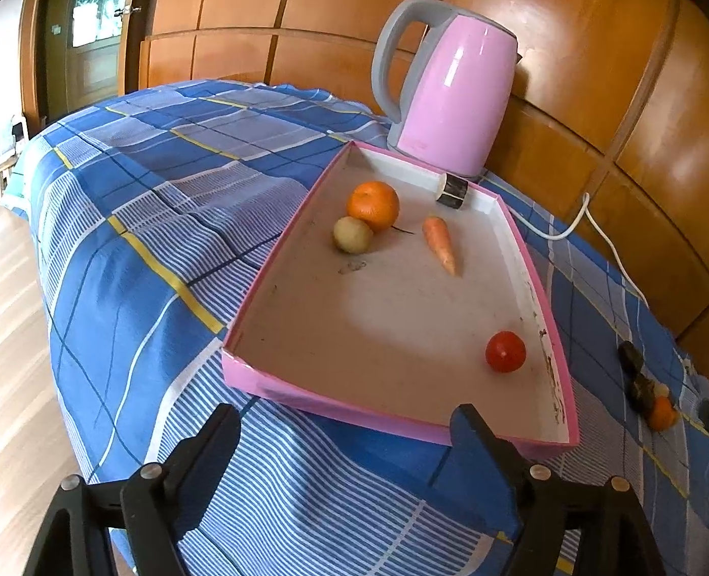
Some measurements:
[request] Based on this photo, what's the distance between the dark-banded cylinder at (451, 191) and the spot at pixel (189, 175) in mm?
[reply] Roughly 267 mm in a straight line.
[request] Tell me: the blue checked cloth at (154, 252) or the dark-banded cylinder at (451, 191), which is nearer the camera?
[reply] The blue checked cloth, by the look of it.
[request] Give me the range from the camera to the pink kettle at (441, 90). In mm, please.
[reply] Maybe 318 mm.
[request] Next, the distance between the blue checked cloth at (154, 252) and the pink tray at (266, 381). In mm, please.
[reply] About 134 mm.
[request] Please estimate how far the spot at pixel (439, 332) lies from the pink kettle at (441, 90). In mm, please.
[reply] Somewhere around 308 mm.
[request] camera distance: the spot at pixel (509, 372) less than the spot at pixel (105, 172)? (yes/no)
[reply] Yes.
